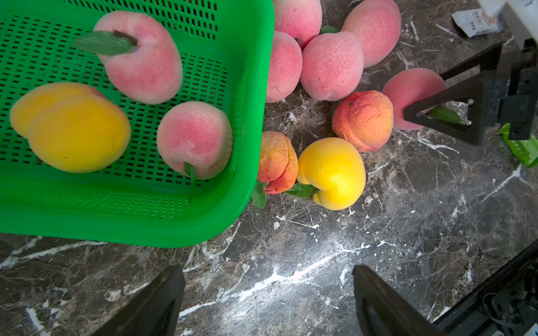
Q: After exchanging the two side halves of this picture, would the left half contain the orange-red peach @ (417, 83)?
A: yes
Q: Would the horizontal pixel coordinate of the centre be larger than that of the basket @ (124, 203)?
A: yes
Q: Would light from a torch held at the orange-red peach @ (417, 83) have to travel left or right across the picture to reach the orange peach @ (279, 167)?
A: left
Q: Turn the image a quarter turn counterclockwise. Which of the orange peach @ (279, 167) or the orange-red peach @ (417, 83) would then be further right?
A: the orange peach
